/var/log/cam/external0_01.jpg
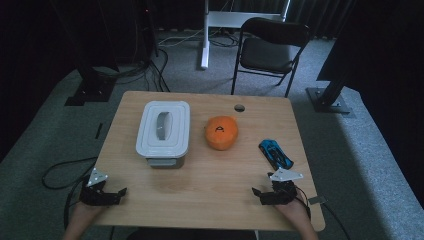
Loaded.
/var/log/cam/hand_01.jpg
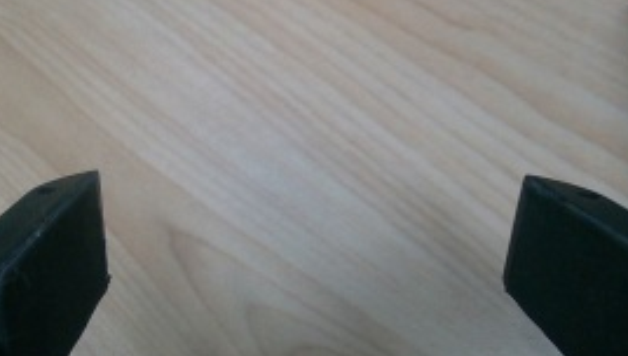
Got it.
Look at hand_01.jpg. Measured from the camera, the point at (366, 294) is 14 centimeters away.
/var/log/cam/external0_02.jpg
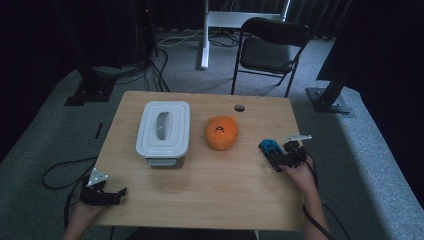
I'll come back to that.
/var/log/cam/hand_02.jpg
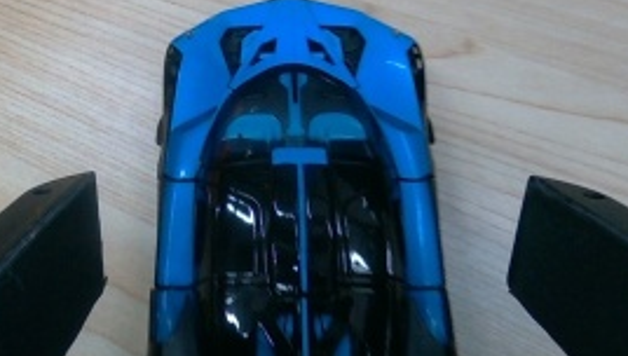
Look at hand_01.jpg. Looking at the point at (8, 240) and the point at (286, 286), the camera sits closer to the point at (8, 240).
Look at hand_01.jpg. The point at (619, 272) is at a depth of 8 centimeters.
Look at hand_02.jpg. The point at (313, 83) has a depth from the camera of 13 centimeters.
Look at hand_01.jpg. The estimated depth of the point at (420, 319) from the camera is 13 centimeters.
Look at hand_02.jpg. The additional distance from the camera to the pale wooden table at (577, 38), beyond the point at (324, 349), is 9 centimeters.
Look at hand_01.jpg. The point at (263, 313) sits 13 centimeters from the camera.
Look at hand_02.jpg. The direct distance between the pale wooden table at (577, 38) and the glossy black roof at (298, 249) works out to 13 centimeters.
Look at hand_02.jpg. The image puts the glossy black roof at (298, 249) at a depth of 9 centimeters.
